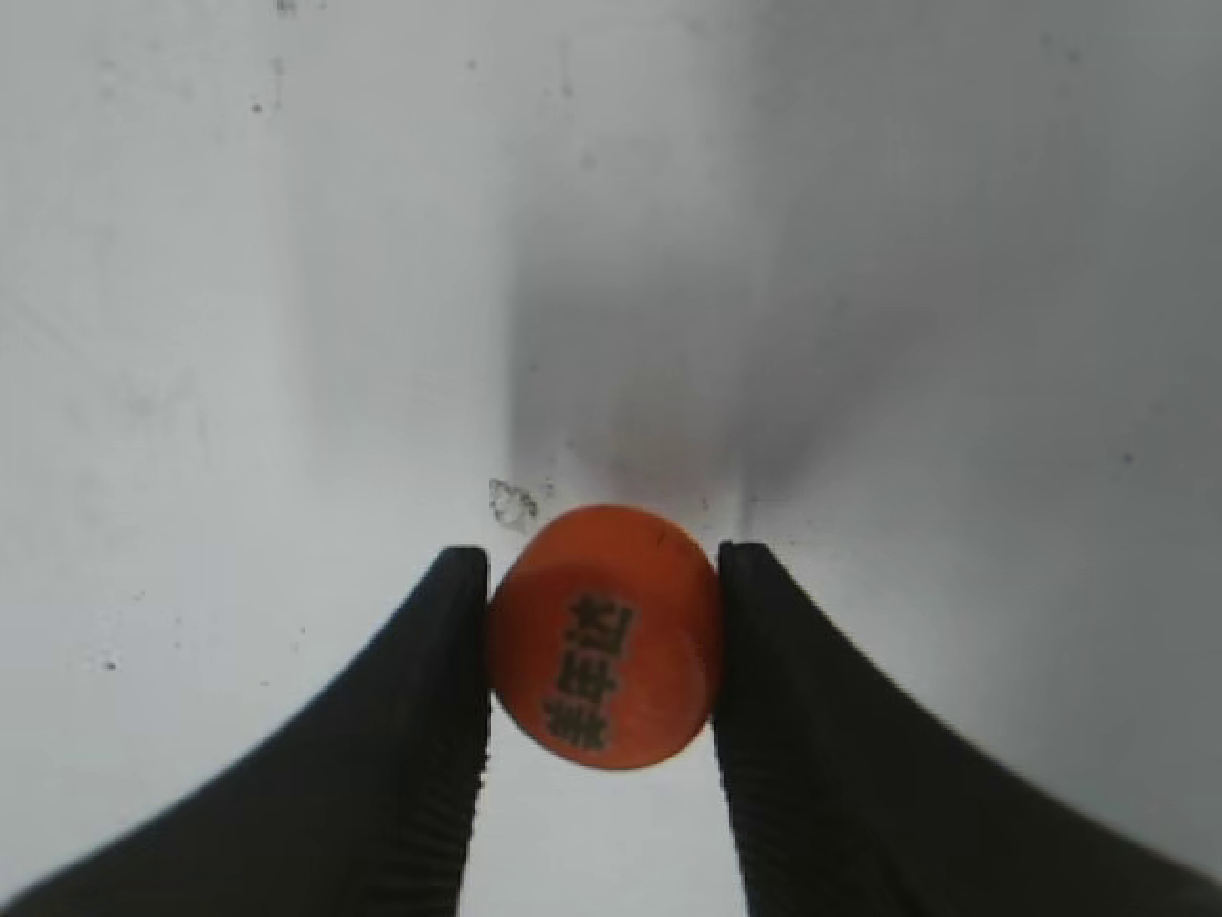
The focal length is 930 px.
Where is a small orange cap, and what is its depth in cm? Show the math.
Position in the image: (604, 616)
Opposite edges: (604, 507), (604, 767)
Span in the image = 767 - 507 = 260 px
True span ≈ 3.1 cm
Distance = focal length × true span / span in the image = 930 × 3.1 / 260 = 11.1 cm
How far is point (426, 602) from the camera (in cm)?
10.0
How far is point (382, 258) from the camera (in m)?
0.134
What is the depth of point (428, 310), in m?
0.136
